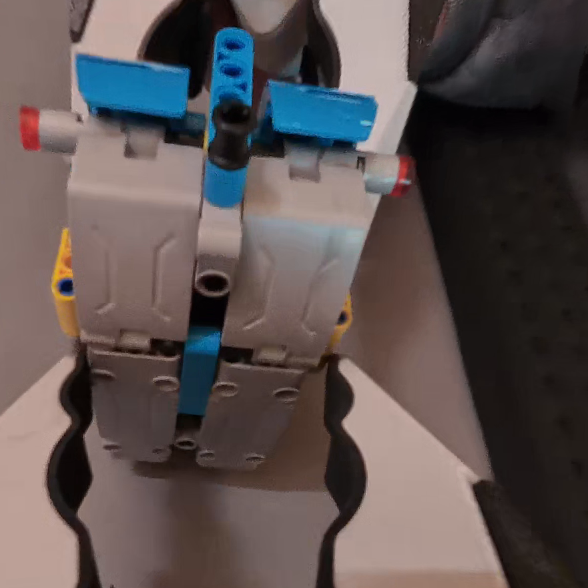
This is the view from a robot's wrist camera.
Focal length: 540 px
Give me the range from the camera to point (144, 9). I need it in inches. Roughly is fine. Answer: About 7 in.
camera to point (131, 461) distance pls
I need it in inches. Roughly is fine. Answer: About 8 in.
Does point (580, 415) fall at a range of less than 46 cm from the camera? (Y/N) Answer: Y.
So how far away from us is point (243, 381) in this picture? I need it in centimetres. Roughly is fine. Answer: About 13 cm.
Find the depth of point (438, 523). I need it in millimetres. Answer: About 81 mm.
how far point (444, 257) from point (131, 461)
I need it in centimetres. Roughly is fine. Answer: About 21 cm.
